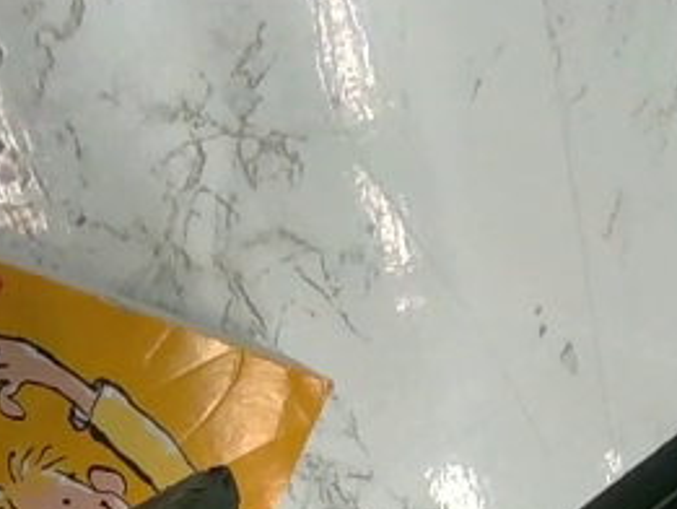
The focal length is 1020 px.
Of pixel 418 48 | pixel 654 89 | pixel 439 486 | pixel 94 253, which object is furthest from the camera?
pixel 654 89

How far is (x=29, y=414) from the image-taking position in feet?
0.54

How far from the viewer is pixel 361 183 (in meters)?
0.22

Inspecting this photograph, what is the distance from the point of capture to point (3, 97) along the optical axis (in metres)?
0.18

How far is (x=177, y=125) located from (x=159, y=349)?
4.7 cm

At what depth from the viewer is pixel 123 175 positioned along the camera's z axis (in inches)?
7.64

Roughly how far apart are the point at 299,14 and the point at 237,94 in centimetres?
2.1

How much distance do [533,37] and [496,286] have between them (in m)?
0.06

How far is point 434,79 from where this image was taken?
232 millimetres

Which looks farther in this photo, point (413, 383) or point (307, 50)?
point (413, 383)

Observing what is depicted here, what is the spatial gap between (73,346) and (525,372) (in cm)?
13.2

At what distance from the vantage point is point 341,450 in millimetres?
230

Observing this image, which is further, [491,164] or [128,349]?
[491,164]

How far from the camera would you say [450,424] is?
9.80 inches

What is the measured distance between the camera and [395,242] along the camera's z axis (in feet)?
0.76

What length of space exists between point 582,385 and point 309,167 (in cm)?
10.8

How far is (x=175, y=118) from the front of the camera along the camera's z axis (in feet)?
0.65

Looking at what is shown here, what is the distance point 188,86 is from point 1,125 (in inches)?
1.34

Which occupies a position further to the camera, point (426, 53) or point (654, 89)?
point (654, 89)

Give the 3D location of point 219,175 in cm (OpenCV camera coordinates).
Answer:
(-2.2, -1.5, 20.5)

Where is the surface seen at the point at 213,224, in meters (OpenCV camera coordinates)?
(-0.023, -0.005, 0.205)

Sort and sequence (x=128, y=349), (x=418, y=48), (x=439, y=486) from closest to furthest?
(x=128, y=349)
(x=418, y=48)
(x=439, y=486)

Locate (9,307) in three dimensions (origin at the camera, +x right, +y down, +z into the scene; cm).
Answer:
(-4.7, 0.8, 15.8)
